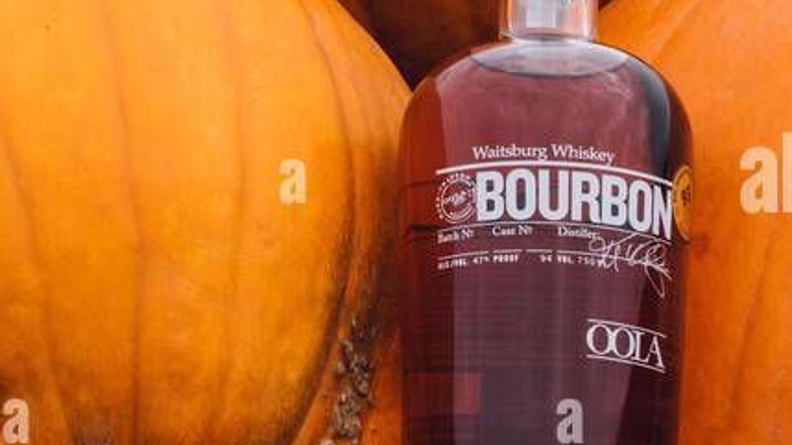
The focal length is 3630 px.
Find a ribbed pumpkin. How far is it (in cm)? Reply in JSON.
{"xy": [23, 316], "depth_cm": 123.2}
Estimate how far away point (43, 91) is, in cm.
127.6
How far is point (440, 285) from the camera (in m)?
1.232
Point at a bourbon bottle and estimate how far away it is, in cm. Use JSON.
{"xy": [543, 250], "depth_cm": 120.9}
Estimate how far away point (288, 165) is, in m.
1.285
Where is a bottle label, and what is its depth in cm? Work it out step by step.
Position in the image: (562, 211)
Edges: (434, 198), (687, 224)
Apparent size = √((687 − 434)² + (224 − 198)²) = 254 px
Real size ≈ 8.6 cm
Distance from the camera = focal length × real size ÷ apparent size = 3630 × 8.6 ÷ 254 = 122.9 cm
